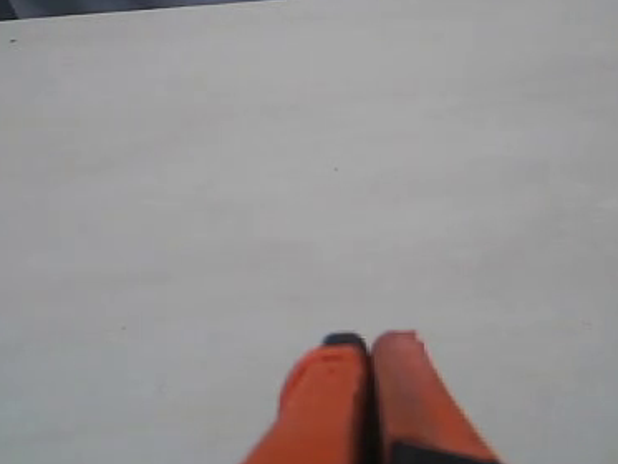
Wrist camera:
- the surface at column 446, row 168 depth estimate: 45 cm.
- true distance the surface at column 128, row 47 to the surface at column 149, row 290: 27 cm.
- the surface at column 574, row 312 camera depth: 36 cm.
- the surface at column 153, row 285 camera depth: 39 cm.
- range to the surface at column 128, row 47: 60 cm.
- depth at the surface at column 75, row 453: 33 cm.
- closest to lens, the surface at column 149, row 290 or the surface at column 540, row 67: The surface at column 149, row 290.
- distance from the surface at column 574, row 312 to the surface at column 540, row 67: 24 cm.
